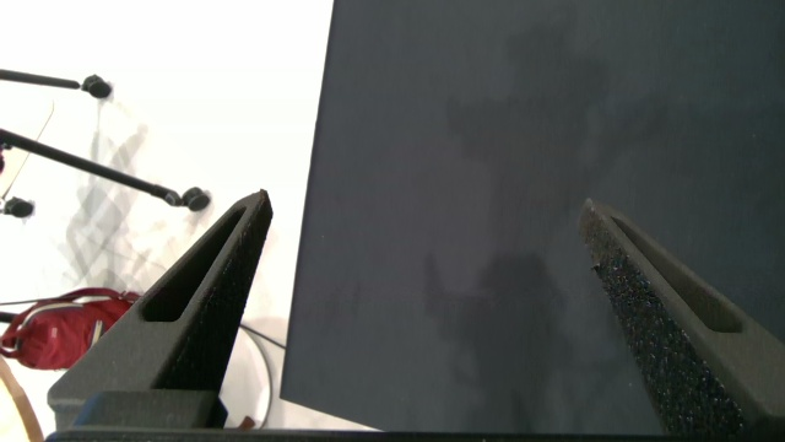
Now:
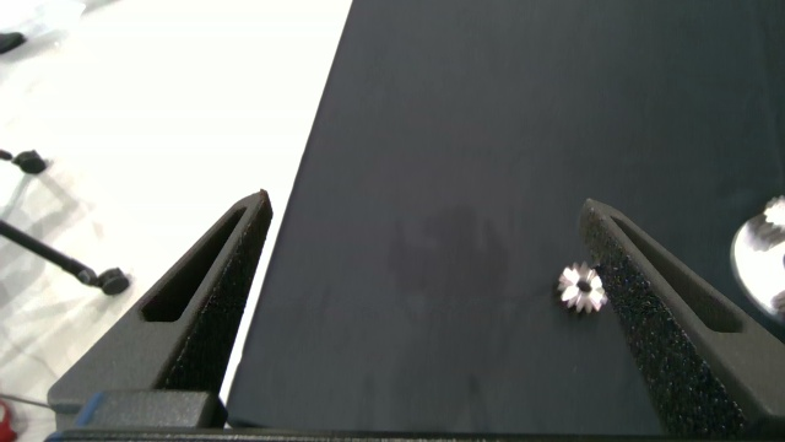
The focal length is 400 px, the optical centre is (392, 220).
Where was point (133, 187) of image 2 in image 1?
[189, 102]
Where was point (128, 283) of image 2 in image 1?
[208, 199]
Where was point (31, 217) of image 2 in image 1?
[115, 141]
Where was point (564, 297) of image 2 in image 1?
hidden
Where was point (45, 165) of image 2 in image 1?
[110, 88]
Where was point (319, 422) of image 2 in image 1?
[362, 413]
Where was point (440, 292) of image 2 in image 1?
[478, 290]
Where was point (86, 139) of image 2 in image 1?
[135, 54]
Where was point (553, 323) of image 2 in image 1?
[611, 329]
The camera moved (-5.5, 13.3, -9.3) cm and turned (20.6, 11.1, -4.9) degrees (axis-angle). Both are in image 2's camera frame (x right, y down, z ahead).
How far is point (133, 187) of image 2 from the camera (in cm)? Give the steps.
Same point in image 1: (189, 102)
Lens distortion: small
Corrected for the turn = (189, 102) rotated by (-20.6, -11.1, 4.9) degrees = (99, 223)
Parallax in y = 223 - 187 = 36 px
Pixels from centre = 223 - 220 = 3 px
Depth = (focal length * move down - pixels from centre * move ahead) / parallax = (400 * 13.3 - 3 * (-9.3)) / 36 = (5320 - (-27.9)) / 36 = 5347.9 / 36 = 148.6 cm
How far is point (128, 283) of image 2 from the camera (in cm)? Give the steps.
Same point in image 1: (208, 199)
Lens distortion: small
Corrected for the turn = (208, 199) rotated by (-20.6, -11.1, 4.9) degrees = (88, 331)
Parallax in y = 331 - 283 = 48 px
Pixels from centre = 331 - 220 = 111 px
Depth = (focal length * move down - pixels from centre * move ahead) / parallax = (400 * 13.3 - 111 * (-9.3)) / 48 = (5320 - (-1032.3)) / 48 = 6352.3 / 48 = 132.3 cm
